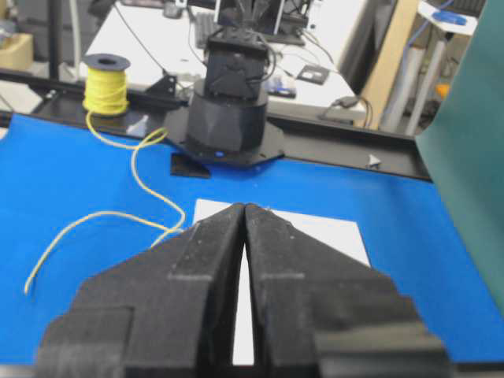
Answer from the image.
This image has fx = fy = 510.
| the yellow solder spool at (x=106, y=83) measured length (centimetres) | 10.4 |
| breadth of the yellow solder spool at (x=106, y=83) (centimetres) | 6.5 |
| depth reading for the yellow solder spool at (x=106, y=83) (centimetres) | 81.6 |
